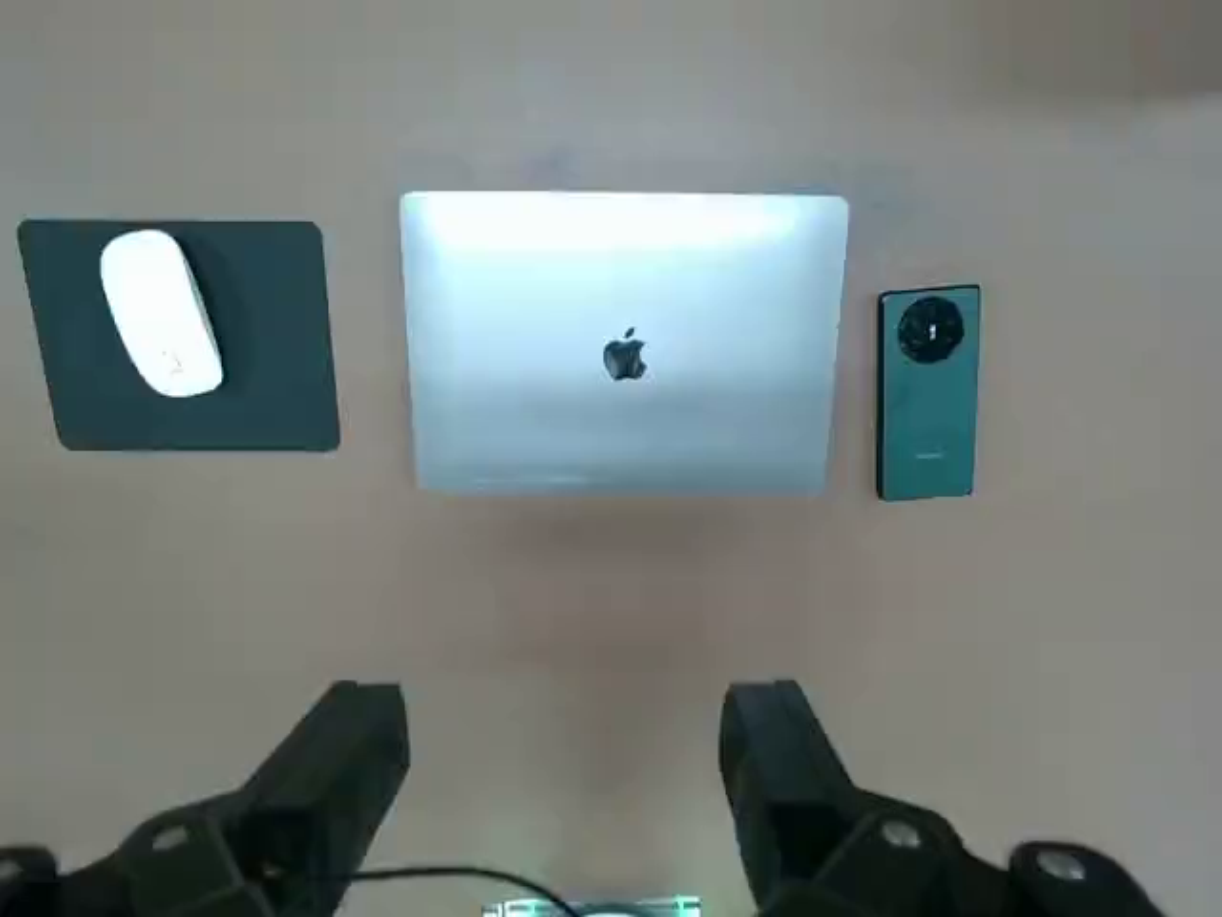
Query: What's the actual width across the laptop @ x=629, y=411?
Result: 0.214 metres
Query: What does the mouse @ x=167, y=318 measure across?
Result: 0.061 metres
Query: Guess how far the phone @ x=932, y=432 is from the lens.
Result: 0.551 metres
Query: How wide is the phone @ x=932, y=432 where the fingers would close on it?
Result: 0.075 metres
